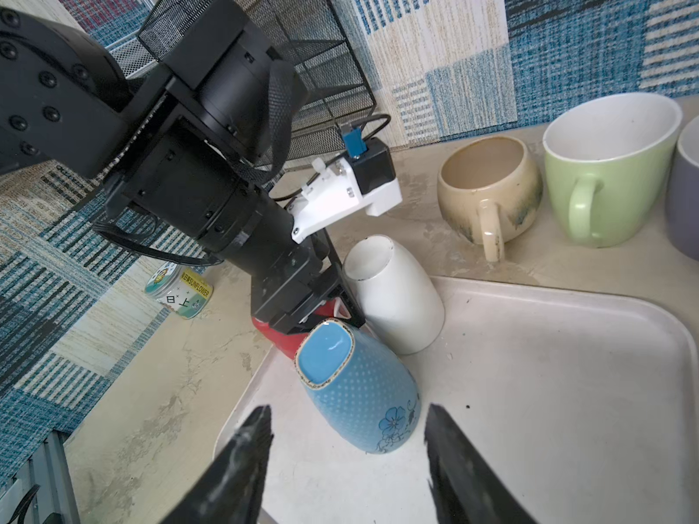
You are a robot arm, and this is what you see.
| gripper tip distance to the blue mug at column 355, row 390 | 13.2cm |
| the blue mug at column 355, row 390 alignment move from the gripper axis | 0.4cm right, 9.2cm down |
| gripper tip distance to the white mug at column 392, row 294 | 17.6cm |
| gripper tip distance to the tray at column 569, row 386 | 21.7cm |
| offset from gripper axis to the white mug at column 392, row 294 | 3.8cm right, 5.7cm down |
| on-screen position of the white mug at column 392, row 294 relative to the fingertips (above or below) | above |
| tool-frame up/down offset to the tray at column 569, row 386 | 9.4cm down |
